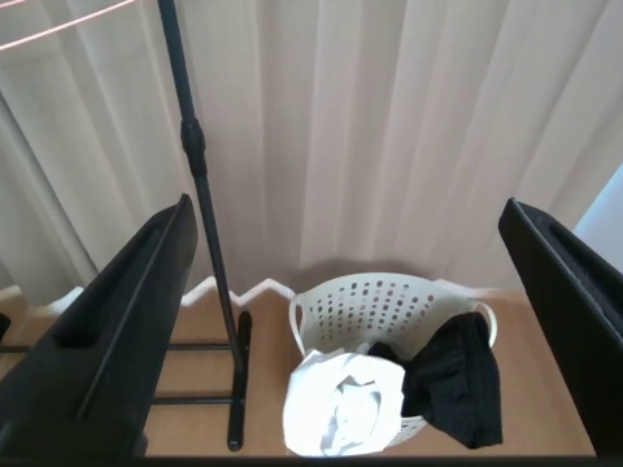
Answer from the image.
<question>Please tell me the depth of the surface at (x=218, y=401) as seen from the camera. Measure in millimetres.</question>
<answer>1182 mm.</answer>
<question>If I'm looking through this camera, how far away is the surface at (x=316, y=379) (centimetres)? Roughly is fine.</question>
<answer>86 cm.</answer>
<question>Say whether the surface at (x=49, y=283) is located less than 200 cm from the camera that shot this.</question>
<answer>Yes.</answer>
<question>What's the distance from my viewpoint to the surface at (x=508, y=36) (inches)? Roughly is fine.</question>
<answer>31 in.</answer>
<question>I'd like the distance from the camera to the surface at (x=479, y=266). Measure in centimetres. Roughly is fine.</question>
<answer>134 cm.</answer>
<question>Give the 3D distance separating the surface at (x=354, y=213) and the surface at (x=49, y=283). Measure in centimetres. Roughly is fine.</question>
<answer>97 cm.</answer>
